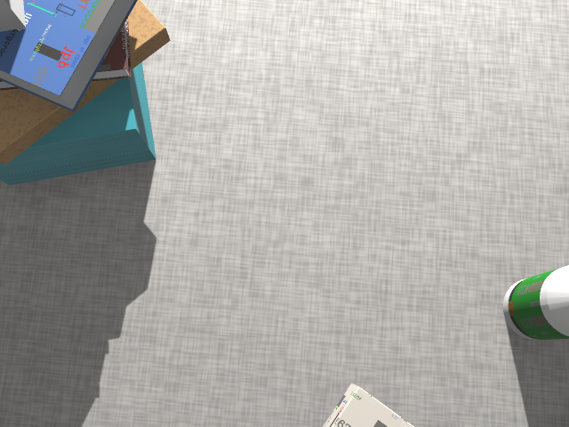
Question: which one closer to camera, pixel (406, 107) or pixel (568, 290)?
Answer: pixel (568, 290)

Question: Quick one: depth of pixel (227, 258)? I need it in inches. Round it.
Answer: 24

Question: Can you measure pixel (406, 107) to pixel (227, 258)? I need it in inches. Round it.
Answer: 10

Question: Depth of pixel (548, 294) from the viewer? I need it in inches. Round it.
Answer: 20

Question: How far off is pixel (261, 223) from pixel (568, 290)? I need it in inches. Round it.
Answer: 12

